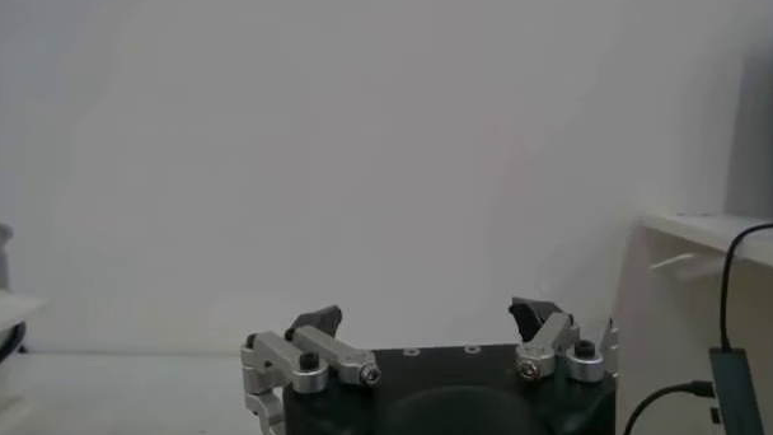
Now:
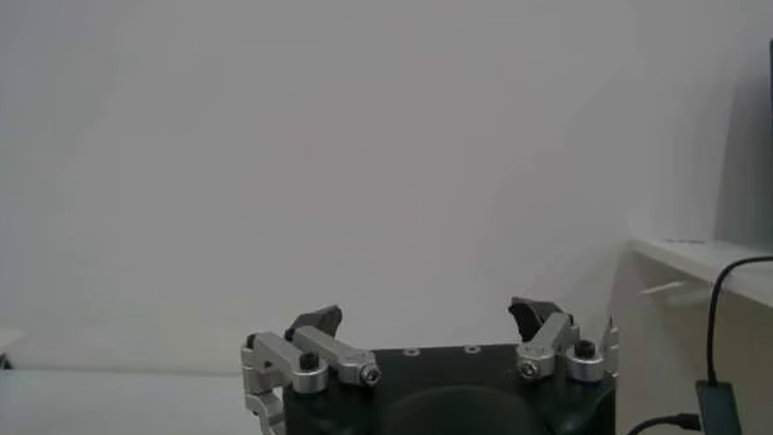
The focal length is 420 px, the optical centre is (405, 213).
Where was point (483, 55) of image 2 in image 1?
[489, 29]
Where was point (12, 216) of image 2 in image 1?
[19, 201]
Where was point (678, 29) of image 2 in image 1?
[686, 0]
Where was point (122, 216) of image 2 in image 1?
[129, 200]
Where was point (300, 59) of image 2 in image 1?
[304, 36]
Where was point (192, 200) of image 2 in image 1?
[199, 182]
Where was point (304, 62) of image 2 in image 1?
[308, 40]
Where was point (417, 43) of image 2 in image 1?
[422, 19]
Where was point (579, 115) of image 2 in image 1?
[586, 89]
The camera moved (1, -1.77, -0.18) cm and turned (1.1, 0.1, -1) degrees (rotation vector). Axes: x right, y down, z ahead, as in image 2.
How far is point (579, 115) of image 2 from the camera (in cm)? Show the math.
In image 1: (586, 89)
Lens distortion: small
Corrected for the turn = (586, 89) rotated by (-1.1, -0.1, 1) degrees = (586, 101)
Shift in y = 101 - 115 = -14 px
Pixels from centre = 101 - 213 = -112 px
Depth = (focal length * move down - pixels from centre * move ahead) / shift = (420 * (-1.77) - (-112) * (-0.18)) / (-14) = (-743.4 - 20.16) / (-14) = -763.56 / (-14) = 54.5 cm
